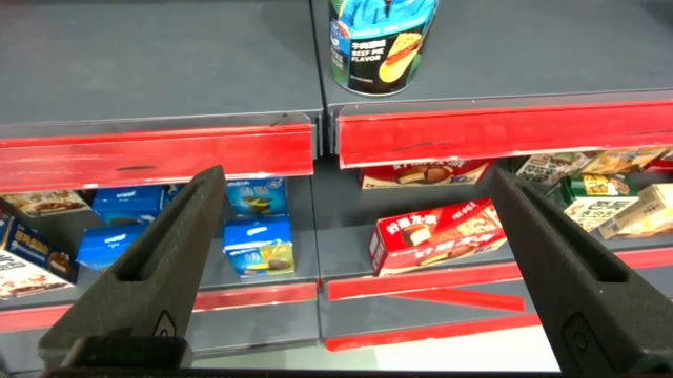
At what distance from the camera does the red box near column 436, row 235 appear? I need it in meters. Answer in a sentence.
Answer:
The red box near column 436, row 235 sits 0.524 meters from the camera.
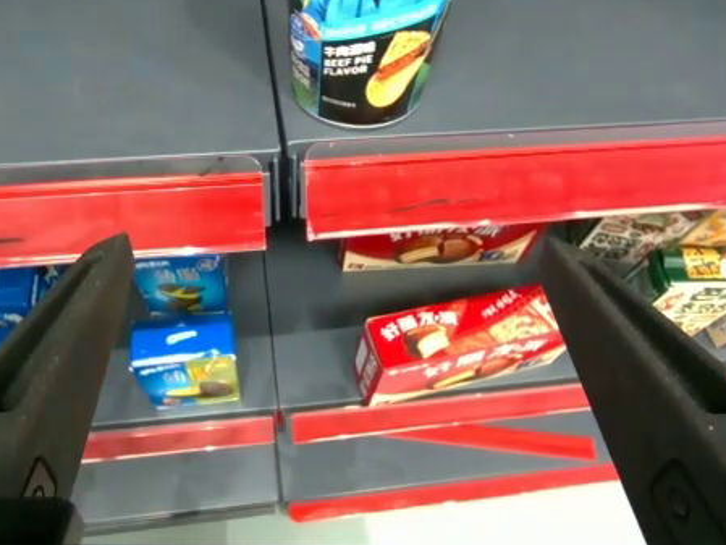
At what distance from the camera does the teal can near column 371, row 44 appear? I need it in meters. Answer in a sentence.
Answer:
The teal can near column 371, row 44 sits 0.215 meters from the camera.
